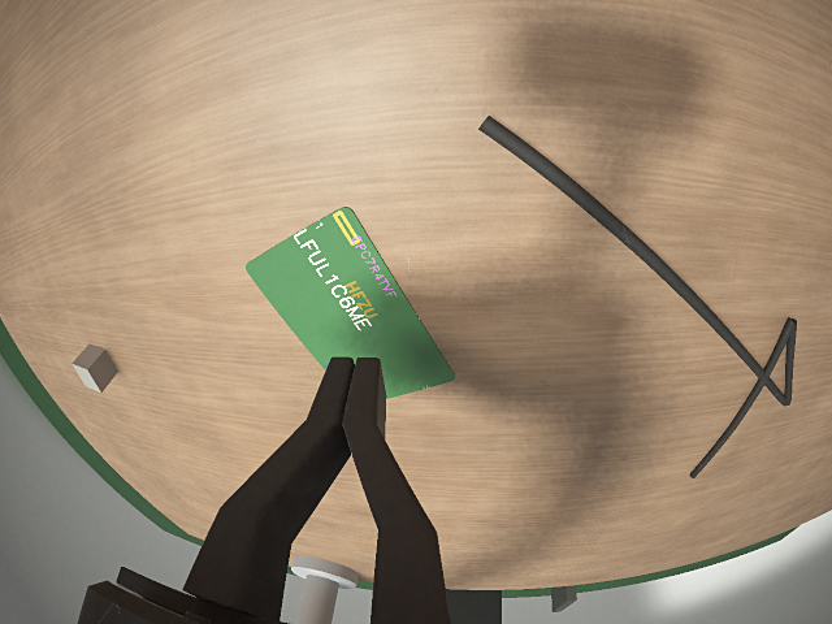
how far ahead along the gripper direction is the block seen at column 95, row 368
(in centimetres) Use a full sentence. Measured along the approach axis, the fingertips are short of the block seen at column 95, row 368 by 3.0 cm.
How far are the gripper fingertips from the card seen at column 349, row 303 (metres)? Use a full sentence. Measured from the fingertips, the card seen at column 349, row 303 is 0.033 m away.
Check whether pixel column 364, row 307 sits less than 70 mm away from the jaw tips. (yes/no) yes
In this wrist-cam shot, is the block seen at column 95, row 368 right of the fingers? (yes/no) no
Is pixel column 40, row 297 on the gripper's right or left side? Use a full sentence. From the hand's current position, pixel column 40, row 297 is to the left.
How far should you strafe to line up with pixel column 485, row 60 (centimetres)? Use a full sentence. The horizontal offset in the image from the tool tip to pixel column 485, row 60 is 4.0 cm right.
